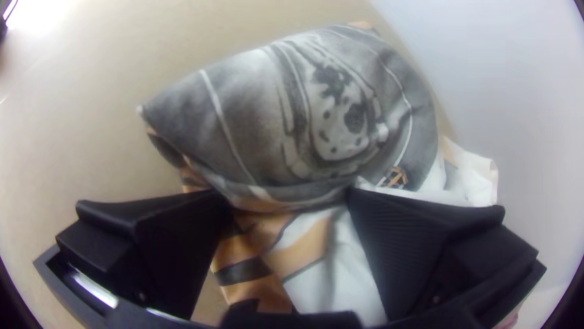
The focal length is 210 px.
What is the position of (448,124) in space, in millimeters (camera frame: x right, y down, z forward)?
(375, -36, 400)

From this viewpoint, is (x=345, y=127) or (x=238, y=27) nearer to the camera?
(x=345, y=127)

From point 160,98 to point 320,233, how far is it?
8.3 centimetres

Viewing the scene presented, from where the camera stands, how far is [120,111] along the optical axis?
0.284ft

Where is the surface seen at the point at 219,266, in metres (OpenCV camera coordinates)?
(-0.033, 0.057, 0.078)

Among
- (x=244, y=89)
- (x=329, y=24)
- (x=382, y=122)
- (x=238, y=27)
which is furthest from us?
(x=329, y=24)

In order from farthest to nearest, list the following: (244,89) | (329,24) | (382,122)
1. (329,24)
2. (382,122)
3. (244,89)

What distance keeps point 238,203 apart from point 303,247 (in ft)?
0.11

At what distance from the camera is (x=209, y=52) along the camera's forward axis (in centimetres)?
12.0

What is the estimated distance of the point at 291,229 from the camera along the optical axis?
84mm

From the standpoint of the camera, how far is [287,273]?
78 millimetres

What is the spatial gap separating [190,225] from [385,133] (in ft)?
0.29

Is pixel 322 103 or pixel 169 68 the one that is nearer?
pixel 322 103

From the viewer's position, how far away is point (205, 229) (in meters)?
0.07

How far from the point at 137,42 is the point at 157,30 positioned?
0.66 inches

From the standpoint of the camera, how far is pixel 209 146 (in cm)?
6.7

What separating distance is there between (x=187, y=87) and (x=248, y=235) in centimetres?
6.6

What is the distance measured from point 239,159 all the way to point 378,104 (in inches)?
2.52

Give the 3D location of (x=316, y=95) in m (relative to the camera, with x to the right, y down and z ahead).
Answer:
(0.009, -0.016, 0.075)

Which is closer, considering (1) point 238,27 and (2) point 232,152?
(2) point 232,152

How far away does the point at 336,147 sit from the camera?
0.269ft

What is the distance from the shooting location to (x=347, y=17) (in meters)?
0.20

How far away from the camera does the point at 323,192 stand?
88 mm
